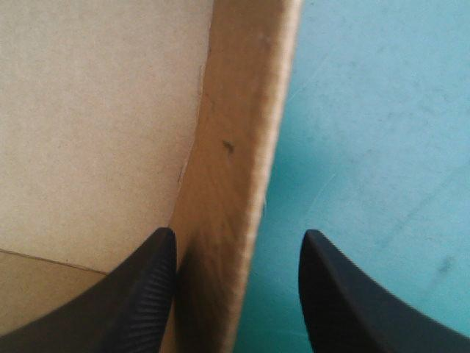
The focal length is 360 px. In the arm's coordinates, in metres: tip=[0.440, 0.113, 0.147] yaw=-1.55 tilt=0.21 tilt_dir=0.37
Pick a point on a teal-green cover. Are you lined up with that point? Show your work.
Teal-green cover: pixel (382, 147)
Spot straight below the gripper: (238, 255)
Error right in the picture: about 0.062 m
Error up in the picture: about 0.032 m
Picture right, in the arm's axes = (cos(yaw), sin(yaw)) = (cos(-1.55), sin(-1.55)) = (0.021, -1.000)
Picture up, in the arm's axes = (-sin(yaw), cos(yaw)) = (1.000, 0.021)
Move = error right * picture right + error up * picture up = 0.062 * (0.021, -1.000) + 0.032 * (1.000, 0.021) = (0.033, -0.061) m
Target = tip + move = (0.440, 0.113) + (0.033, -0.061) = (0.473, 0.052) m
Length of the move = sqrt(0.033^2 + (-0.061)^2) = 0.069 m
Lined up (within 0.02 m)? 0.069 >= 0.02, so no
